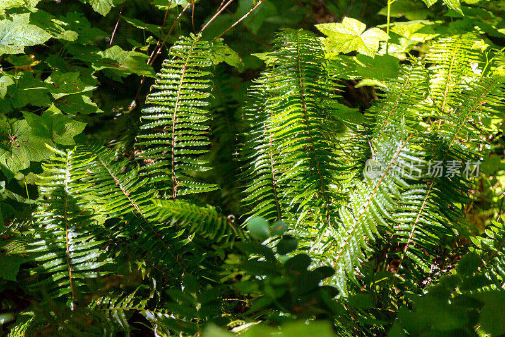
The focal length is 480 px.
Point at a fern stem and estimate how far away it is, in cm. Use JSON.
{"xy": [434, 178], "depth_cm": 116.8}
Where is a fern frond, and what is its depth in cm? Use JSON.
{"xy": [300, 124], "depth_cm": 119.7}
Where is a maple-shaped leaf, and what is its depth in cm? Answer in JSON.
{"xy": [351, 37], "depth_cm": 167.1}
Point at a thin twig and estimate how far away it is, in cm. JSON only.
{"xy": [116, 26], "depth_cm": 182.0}
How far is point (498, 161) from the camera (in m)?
1.678
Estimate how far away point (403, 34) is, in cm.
186.9
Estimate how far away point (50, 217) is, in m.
1.111
